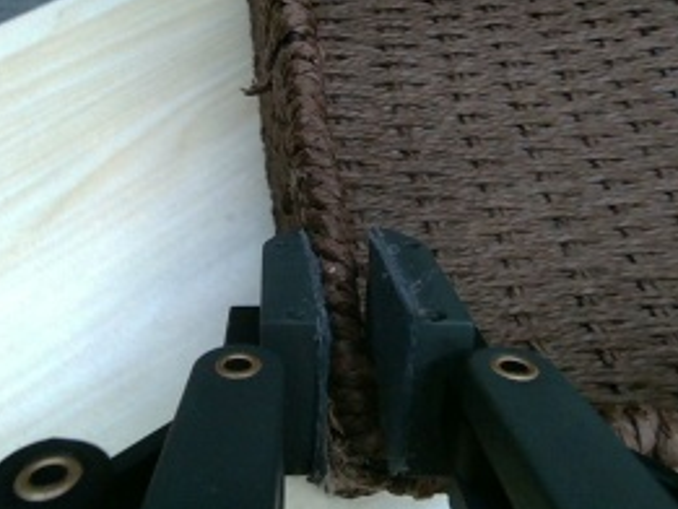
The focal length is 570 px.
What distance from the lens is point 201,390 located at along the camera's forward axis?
6.8cm

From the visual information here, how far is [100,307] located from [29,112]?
103 mm

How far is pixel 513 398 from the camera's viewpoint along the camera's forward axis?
6.8cm

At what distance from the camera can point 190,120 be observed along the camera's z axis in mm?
247

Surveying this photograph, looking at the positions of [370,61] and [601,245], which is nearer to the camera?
[601,245]

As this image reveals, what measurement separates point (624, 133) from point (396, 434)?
0.680 ft

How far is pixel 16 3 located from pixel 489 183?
1351mm

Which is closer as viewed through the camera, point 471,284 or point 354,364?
point 354,364

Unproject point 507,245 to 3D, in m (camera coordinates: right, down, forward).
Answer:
(0.062, -0.003, 0.214)

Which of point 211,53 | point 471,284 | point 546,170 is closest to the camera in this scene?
point 471,284

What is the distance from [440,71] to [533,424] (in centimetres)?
20.9

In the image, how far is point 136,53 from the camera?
0.260 m

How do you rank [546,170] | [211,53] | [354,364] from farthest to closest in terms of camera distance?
[211,53] → [546,170] → [354,364]

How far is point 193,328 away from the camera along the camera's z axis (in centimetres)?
21.2

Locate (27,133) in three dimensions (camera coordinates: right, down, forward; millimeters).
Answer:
(-140, -54, 240)

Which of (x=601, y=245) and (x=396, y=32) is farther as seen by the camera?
(x=396, y=32)

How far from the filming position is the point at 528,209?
221 mm

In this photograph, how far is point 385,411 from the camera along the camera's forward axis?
0.087 m

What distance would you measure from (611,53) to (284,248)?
0.221m

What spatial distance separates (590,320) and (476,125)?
0.088m

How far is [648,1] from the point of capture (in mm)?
277

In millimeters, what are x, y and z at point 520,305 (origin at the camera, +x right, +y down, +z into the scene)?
(63, 18, 203)

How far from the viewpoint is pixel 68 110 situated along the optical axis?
24.6cm
